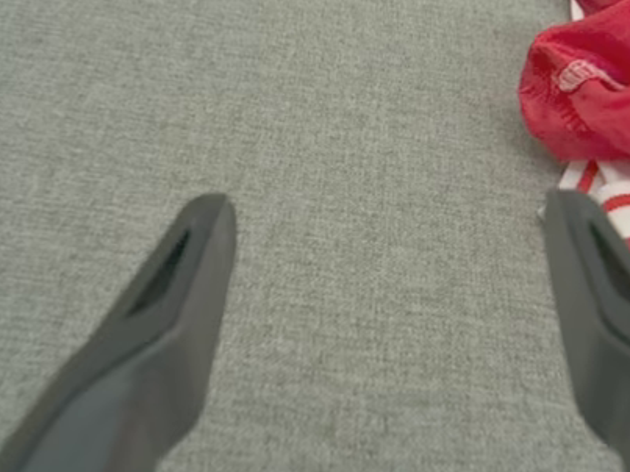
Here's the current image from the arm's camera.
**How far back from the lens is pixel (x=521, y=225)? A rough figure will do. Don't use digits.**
One hundred ninety-five millimetres

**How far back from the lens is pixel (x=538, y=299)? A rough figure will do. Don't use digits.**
One hundred eighty-one millimetres

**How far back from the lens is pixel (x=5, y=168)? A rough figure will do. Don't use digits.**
One hundred eighty-eight millimetres

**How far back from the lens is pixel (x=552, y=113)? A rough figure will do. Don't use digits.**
One hundred ninety-nine millimetres

